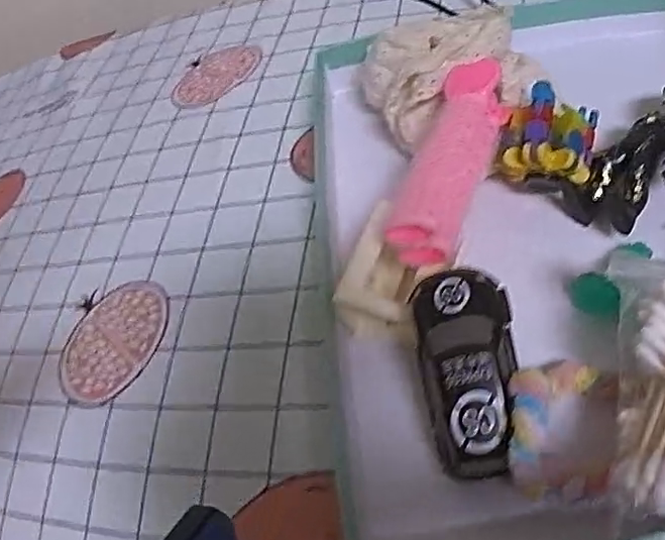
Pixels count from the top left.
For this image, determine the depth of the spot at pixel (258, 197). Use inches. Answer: Roughly 12.9 inches.
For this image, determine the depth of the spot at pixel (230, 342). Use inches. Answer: Roughly 10.8 inches from the viewpoint.
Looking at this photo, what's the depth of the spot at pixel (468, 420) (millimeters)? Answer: Roughly 184 millimeters.
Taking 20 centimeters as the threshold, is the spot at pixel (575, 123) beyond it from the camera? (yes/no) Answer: Yes.
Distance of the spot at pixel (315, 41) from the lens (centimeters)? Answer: Estimated at 41.3 centimeters.
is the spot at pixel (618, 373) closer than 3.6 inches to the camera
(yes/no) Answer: No.
